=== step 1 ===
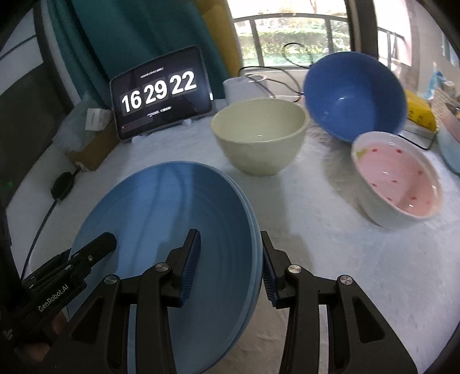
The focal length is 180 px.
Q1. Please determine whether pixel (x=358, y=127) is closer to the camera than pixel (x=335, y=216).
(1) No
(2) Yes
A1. (1)

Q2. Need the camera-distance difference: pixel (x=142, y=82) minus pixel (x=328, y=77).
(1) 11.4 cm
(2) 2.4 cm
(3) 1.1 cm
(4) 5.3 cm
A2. (1)

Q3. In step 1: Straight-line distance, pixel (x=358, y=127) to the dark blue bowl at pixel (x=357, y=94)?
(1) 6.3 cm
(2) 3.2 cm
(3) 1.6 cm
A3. (1)

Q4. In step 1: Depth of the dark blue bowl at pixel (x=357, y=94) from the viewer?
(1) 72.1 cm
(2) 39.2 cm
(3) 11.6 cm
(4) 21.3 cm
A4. (4)

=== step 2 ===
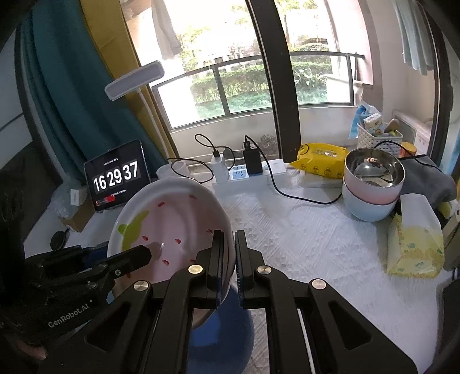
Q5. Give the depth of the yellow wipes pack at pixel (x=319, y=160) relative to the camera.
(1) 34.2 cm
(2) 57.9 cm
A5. (1)

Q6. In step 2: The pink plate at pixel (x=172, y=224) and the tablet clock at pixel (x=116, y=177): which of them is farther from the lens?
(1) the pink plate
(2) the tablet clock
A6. (2)

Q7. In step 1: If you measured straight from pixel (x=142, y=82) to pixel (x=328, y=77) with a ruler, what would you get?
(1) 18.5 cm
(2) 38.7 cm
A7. (2)

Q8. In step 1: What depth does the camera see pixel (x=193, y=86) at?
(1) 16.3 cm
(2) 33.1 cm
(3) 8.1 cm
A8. (2)

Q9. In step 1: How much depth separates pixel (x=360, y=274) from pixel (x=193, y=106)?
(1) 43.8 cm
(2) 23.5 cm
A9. (2)

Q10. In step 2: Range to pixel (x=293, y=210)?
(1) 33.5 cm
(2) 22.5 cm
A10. (1)

